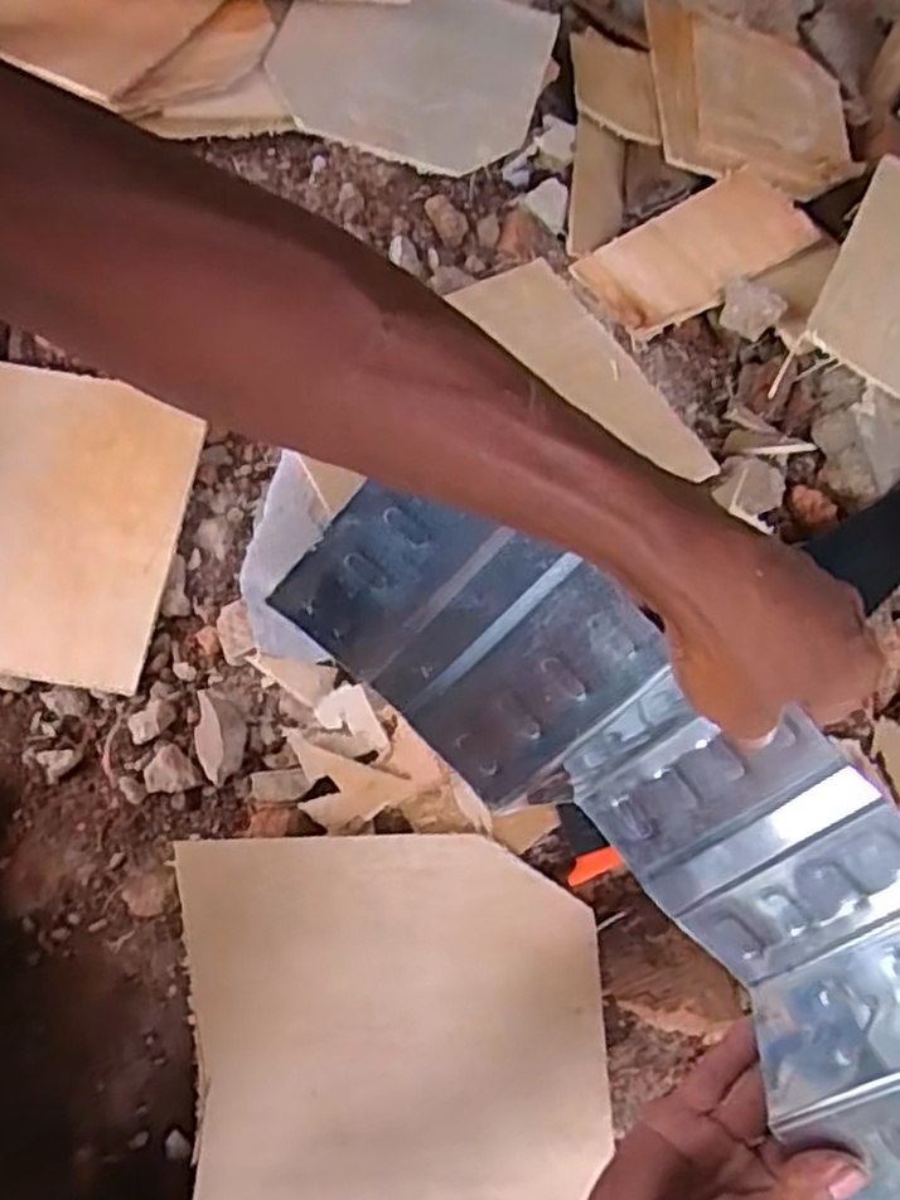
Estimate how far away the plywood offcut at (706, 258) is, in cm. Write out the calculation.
Edge pixels: (599, 310), (793, 203)
True span ≈ 19.4 cm
Span in pixels = √((793 - 599)² + (310 - 203)²) = 222 px
Focal length ≈ 880 px
Depth = focal length · true span / span in pixels = 880 · 19.4 / 222 = 76.9 cm
